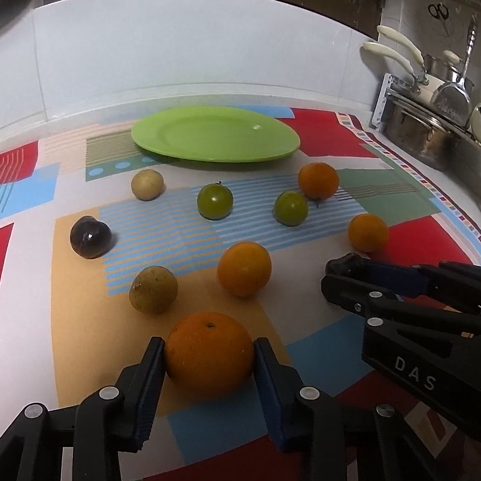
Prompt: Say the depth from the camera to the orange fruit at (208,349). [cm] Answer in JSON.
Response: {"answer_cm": 9.4}

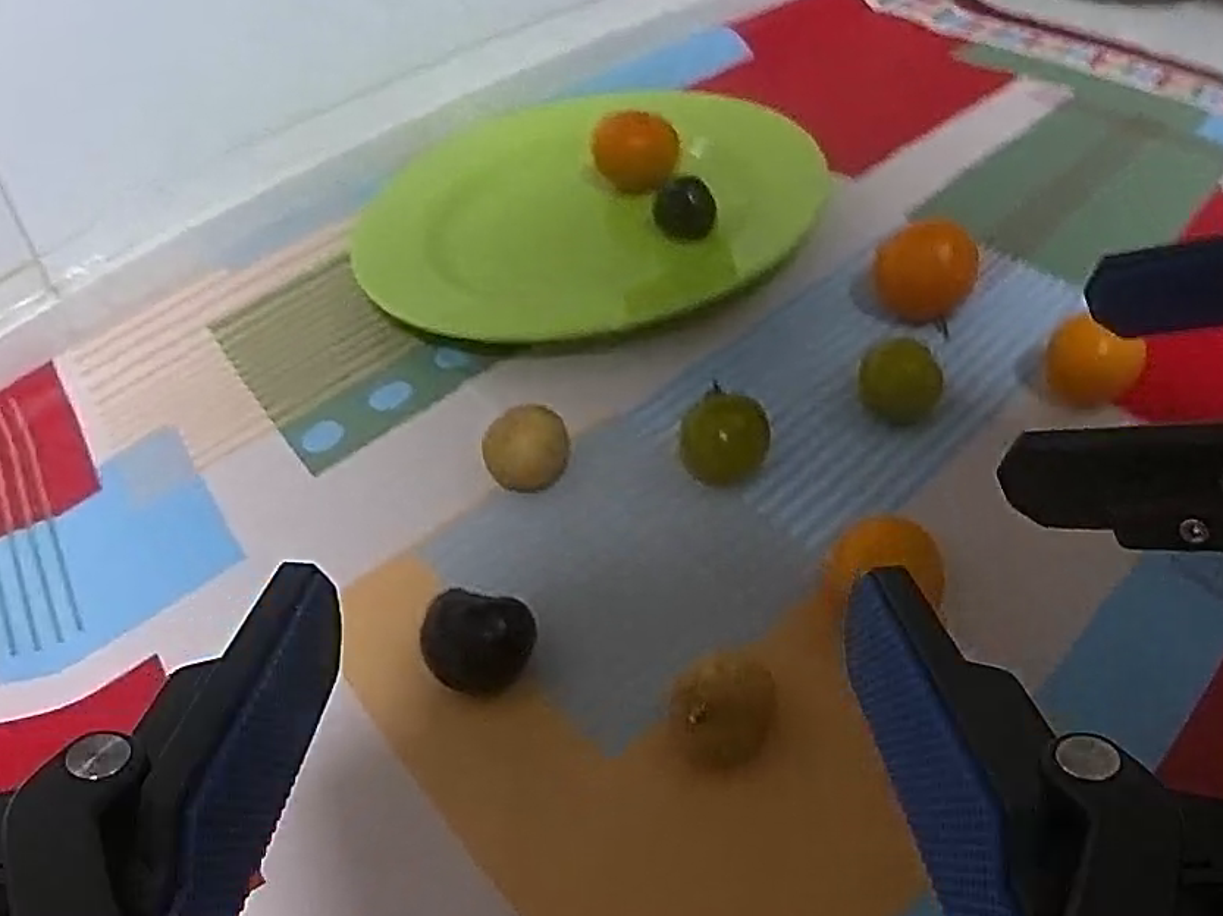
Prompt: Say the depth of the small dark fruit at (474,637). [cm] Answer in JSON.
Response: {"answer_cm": 22.3}

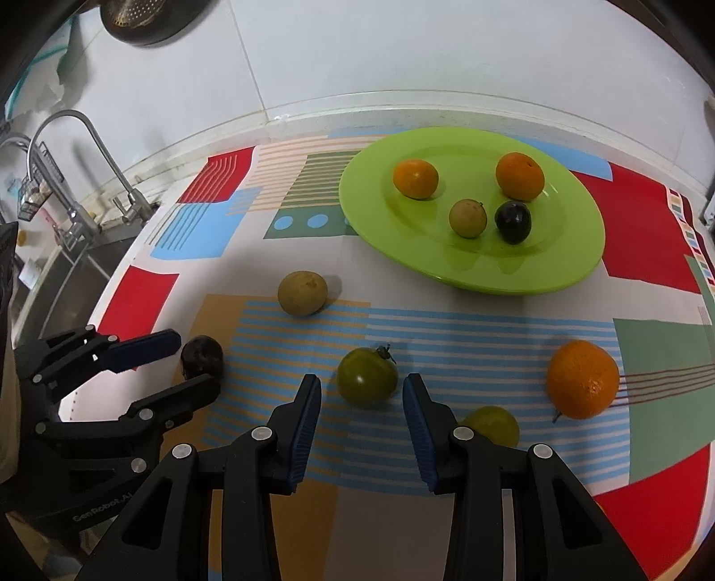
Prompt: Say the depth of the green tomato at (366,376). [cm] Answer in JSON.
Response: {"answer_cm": 11.6}

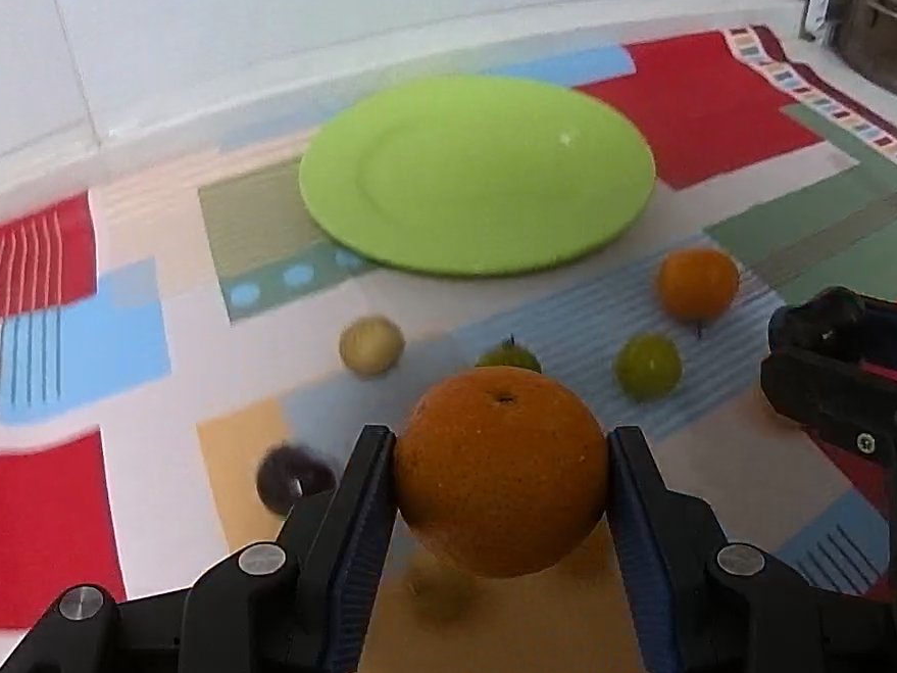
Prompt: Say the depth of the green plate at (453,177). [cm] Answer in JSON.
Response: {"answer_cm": 39.0}

